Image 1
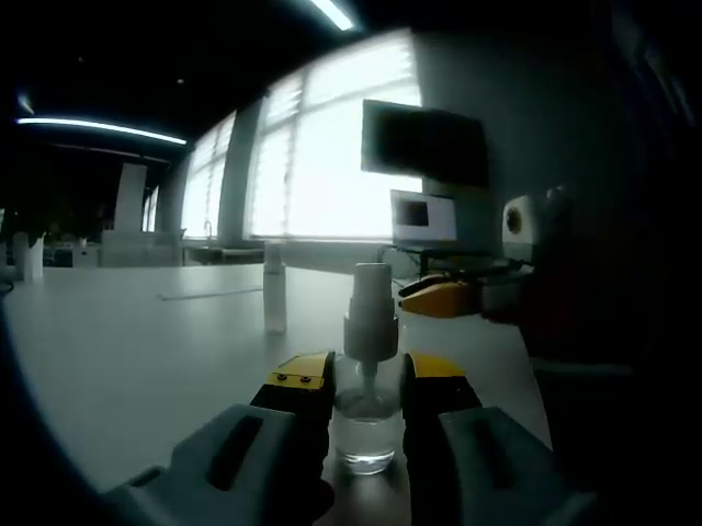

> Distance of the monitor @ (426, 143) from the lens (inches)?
around 35.7in
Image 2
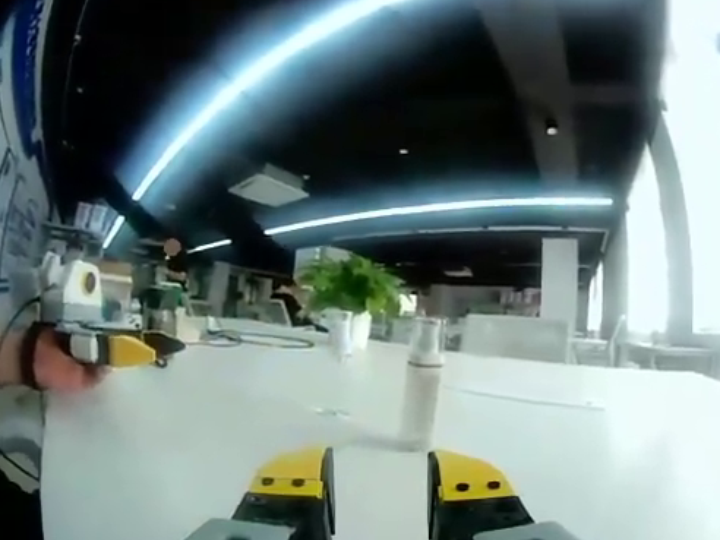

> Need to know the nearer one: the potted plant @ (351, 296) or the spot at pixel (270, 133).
the potted plant @ (351, 296)
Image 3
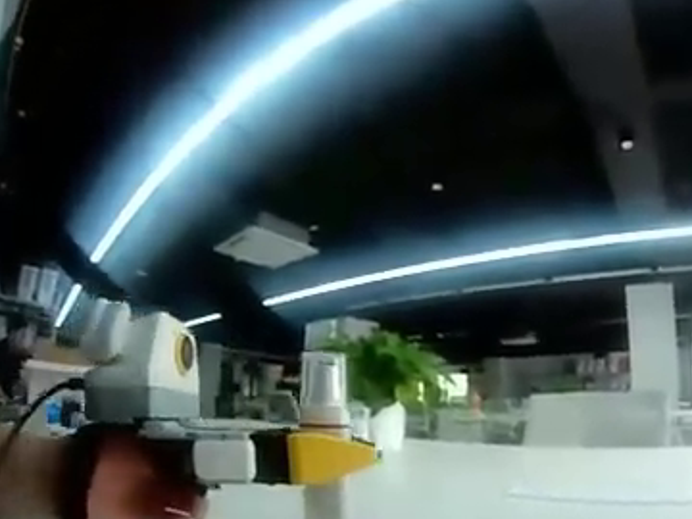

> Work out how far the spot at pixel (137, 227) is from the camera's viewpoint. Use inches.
around 168.5in
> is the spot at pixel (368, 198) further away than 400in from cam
nope
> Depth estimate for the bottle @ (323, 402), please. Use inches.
around 8.8in
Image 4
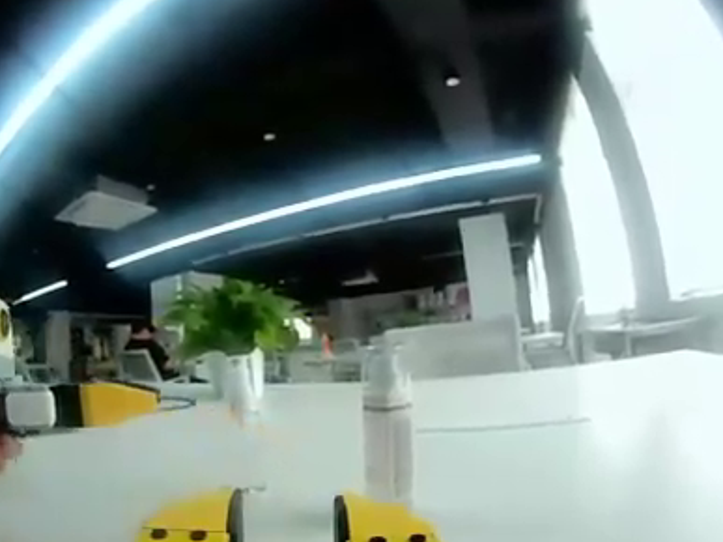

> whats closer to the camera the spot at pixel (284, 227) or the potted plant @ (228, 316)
the potted plant @ (228, 316)
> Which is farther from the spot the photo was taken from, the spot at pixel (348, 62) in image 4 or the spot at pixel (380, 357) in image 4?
the spot at pixel (348, 62) in image 4
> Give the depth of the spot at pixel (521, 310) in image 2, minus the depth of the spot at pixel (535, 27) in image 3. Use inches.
115.8in
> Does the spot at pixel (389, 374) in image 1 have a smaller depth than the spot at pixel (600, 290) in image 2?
yep
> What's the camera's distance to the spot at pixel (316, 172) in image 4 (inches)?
around 144.2in
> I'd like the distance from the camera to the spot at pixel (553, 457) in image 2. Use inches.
around 8.2in
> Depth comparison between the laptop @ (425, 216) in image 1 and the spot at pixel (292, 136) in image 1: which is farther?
the spot at pixel (292, 136) in image 1
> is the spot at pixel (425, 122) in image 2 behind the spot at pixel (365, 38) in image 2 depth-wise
yep
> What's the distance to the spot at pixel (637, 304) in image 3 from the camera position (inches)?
around 171.8in
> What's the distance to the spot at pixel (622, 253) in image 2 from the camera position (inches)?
around 121.1in
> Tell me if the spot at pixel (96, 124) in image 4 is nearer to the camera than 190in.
yep
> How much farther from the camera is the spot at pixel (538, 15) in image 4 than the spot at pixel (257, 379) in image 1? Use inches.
75.0in
